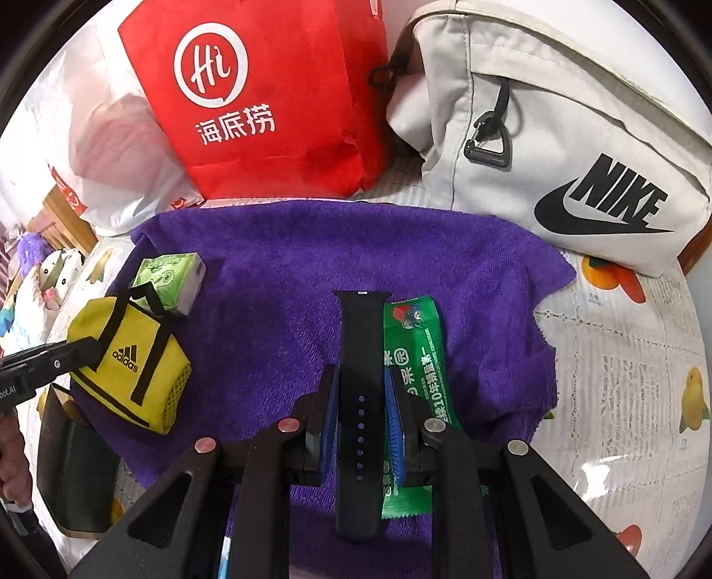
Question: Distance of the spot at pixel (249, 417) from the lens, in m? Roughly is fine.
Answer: Approximately 0.14 metres.

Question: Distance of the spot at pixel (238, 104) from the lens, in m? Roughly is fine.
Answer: Approximately 0.17 metres.

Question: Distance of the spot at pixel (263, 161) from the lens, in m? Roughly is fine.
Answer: Approximately 0.21 metres.

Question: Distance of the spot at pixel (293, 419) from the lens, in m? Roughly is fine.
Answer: Approximately 0.08 metres.

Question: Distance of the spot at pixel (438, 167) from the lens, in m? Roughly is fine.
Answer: Approximately 0.19 metres.

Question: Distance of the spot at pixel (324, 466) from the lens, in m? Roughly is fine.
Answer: Approximately 0.07 metres.

